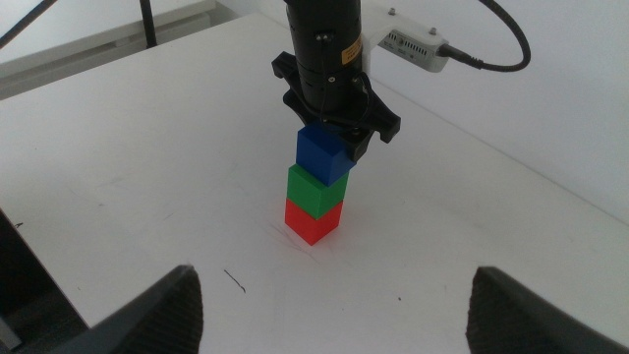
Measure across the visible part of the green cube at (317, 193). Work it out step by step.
True span ≈ 6.6 cm
Endpoints: (288, 189), (343, 197)
Span in the image = sqrt((343 - 288)^2 + (197 - 189)^2) = 56 px
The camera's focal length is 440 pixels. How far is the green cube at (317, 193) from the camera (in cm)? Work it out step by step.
Depth = focal length * true span / span in the image = 440 * 6.6 / 56 = 51.9 cm
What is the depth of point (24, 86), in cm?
78.0
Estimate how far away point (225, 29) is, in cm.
89.8
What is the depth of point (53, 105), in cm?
69.5
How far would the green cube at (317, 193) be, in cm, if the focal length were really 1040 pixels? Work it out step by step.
Depth = focal length * true span / span in the image = 1040 * 6.6 / 56 = 122.6 cm
